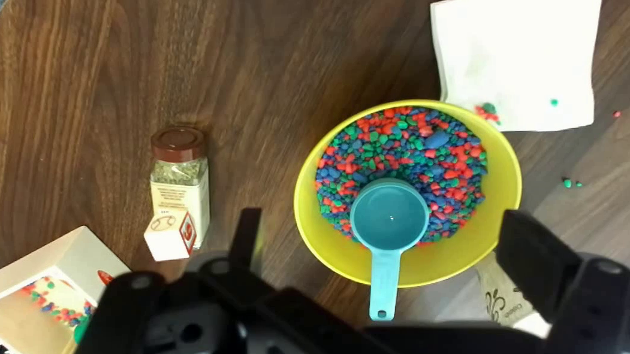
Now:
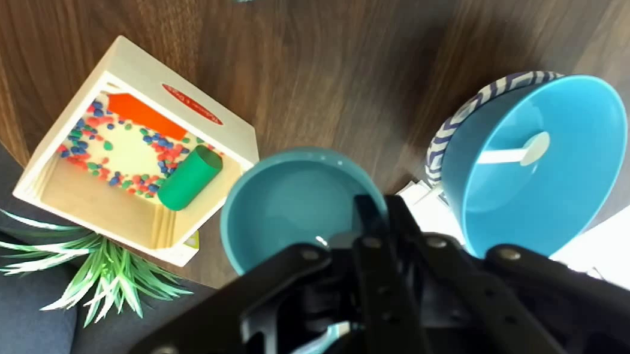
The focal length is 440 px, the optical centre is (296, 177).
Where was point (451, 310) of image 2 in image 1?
on the gripper
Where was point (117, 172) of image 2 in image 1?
[51, 303]
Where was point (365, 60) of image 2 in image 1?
hidden
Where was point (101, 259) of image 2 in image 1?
hidden
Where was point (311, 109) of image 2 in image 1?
hidden
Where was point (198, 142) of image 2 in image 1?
hidden
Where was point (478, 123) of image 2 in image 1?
out of view
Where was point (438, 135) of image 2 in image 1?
hidden
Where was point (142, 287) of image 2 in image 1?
hidden
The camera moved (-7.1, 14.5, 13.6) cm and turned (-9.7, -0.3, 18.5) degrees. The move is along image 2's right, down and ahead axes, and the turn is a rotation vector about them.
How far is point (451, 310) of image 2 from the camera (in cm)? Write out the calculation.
Match in image 1: it moves with the camera, so can't triangulate
Estimated depth ≈ 10.1 cm
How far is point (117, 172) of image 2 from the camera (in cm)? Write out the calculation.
Match in image 1: (51, 303)
Lens distortion: small
With the camera's turn undone = (51, 303) rotated by (9.7, 0.3, -18.5) degrees = (104, 293)
Parallax in y = 293 - 172 = 121 px
Pixels from centre = 293 - 177 = 116 px
Depth = (focal length × move down - pixels from centre × move ahead) / parallax = (440 × 14.5 - 116 × 13.6) / 121 = (6380 - 1577.6) / 121 = 4802.4 / 121 = 39.7 cm
